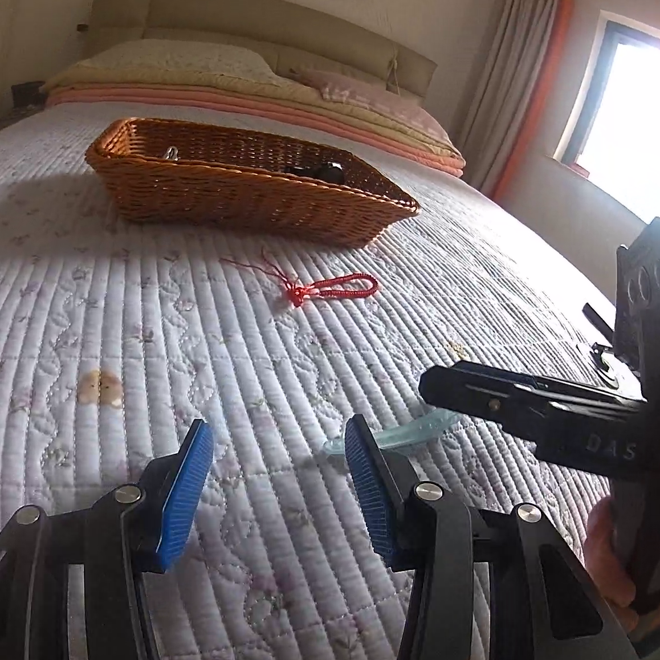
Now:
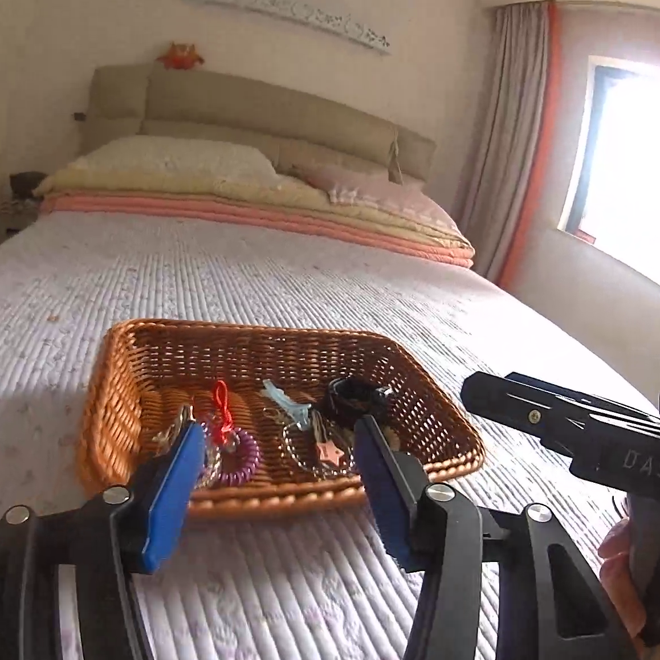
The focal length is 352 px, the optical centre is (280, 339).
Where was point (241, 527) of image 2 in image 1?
[205, 232]
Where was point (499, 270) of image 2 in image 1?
[492, 187]
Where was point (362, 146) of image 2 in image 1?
[361, 59]
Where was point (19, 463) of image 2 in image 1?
[30, 206]
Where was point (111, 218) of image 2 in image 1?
[114, 104]
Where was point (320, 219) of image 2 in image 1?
[312, 112]
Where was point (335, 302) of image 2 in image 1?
hidden
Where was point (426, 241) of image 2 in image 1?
[416, 145]
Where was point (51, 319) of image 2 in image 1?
[64, 148]
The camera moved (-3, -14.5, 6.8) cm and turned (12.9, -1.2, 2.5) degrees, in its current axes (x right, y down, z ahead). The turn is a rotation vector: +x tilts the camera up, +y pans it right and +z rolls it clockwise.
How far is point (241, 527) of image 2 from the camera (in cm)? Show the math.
In image 1: (205, 232)
Lens distortion: too large to triangulate
Estimated depth ~ 20.8 cm
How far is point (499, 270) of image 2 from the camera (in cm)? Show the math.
In image 1: (492, 187)
Lens distortion: too large to triangulate
Estimated depth ~ 180.2 cm
